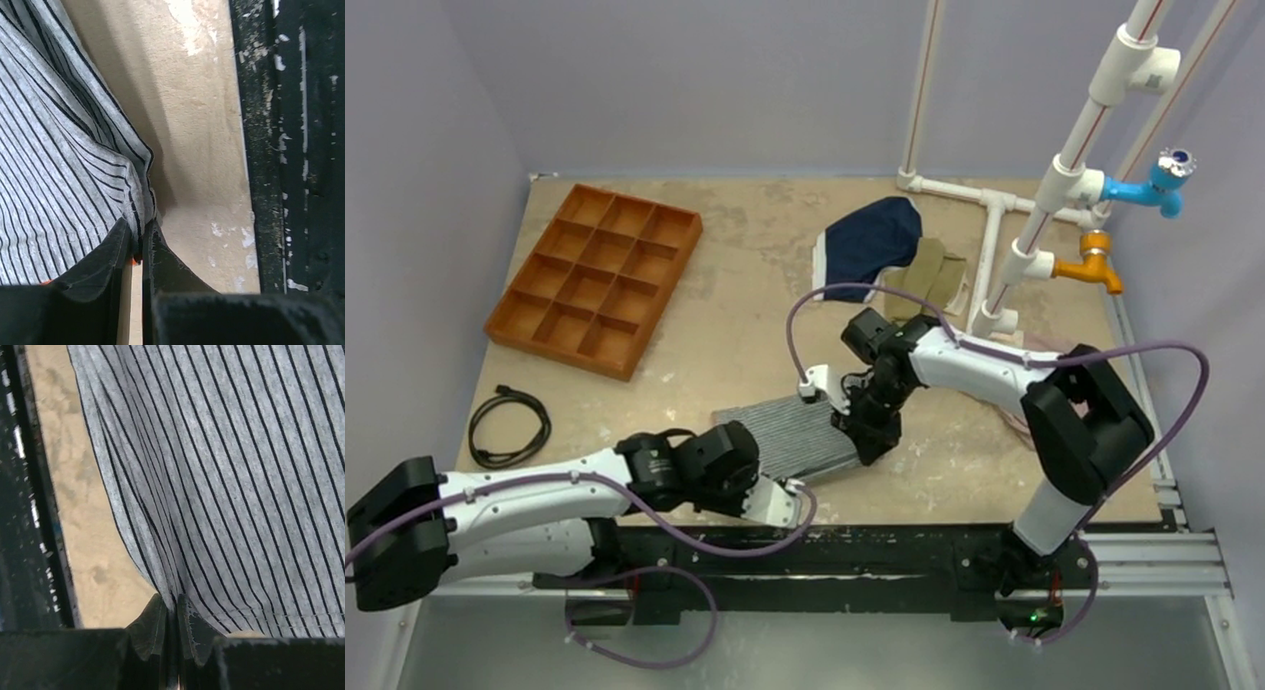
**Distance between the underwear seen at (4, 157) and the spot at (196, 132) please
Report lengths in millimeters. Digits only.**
106

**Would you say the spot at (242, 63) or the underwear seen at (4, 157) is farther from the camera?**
underwear seen at (4, 157)

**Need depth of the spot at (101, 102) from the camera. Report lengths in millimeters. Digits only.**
143

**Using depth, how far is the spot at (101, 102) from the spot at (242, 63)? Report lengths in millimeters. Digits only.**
65

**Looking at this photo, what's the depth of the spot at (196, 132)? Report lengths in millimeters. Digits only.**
144

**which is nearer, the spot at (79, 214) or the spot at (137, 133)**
spot at (137, 133)

